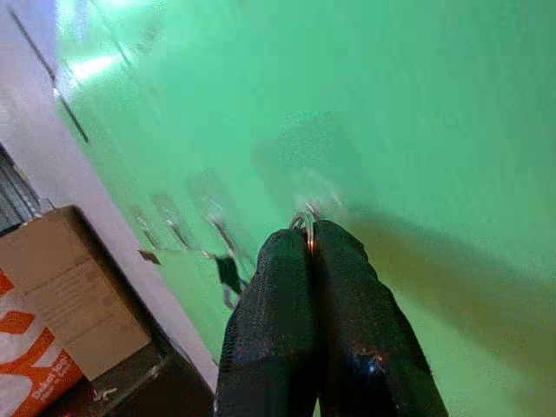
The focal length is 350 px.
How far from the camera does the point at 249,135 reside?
5.25 inches

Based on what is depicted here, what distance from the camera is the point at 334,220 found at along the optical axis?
0.403 ft

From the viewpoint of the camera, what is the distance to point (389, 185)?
9.7cm

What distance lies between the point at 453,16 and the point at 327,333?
0.209 feet

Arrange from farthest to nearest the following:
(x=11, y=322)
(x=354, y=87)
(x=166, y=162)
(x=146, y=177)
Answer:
(x=11, y=322), (x=146, y=177), (x=166, y=162), (x=354, y=87)

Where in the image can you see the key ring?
(302, 221)

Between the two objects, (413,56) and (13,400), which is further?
(13,400)

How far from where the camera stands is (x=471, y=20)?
63 millimetres

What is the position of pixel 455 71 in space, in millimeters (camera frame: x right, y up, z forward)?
(36, 26, 70)

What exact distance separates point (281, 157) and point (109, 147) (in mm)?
239

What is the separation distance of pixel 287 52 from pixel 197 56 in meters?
0.049

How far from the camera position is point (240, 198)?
0.168 m

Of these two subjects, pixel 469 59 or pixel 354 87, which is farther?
pixel 354 87

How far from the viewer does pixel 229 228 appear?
0.198 m

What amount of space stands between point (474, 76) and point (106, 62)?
208 mm

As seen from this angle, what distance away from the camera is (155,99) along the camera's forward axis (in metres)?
0.183

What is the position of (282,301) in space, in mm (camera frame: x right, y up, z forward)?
(1, -19, 66)

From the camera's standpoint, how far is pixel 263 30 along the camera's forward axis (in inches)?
3.96
